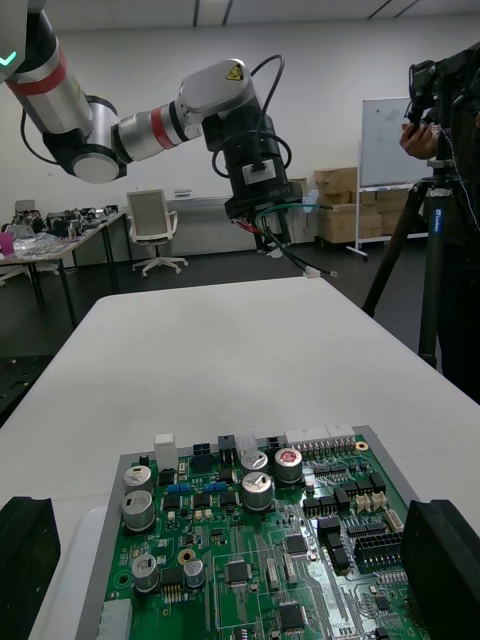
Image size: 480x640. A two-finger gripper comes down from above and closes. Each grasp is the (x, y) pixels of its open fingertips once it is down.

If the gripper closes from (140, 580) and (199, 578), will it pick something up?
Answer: No

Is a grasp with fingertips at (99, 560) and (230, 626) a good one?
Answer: Yes

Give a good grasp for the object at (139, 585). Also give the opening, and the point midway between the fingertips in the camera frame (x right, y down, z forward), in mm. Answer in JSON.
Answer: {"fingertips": [[163, 637], [172, 530]], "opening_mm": 55, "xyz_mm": [-33, 130, 197]}

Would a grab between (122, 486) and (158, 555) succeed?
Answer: No

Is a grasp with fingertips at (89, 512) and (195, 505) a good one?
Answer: Yes

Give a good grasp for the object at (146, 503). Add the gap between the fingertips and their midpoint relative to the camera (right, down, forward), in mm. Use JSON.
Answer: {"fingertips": [[89, 540], [187, 497]], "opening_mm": 60, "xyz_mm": [-56, 117, 232]}

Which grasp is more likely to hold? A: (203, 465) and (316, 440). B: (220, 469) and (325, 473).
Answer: B

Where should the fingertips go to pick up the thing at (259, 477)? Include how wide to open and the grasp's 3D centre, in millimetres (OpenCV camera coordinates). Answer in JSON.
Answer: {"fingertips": [[225, 484], [319, 483]], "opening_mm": 60, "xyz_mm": [24, 104, 249]}

